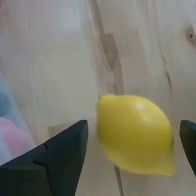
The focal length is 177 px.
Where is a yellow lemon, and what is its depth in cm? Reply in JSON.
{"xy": [136, 135], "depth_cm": 9.0}
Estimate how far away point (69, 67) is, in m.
0.143
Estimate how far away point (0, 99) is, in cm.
14.0
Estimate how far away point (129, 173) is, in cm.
12.6
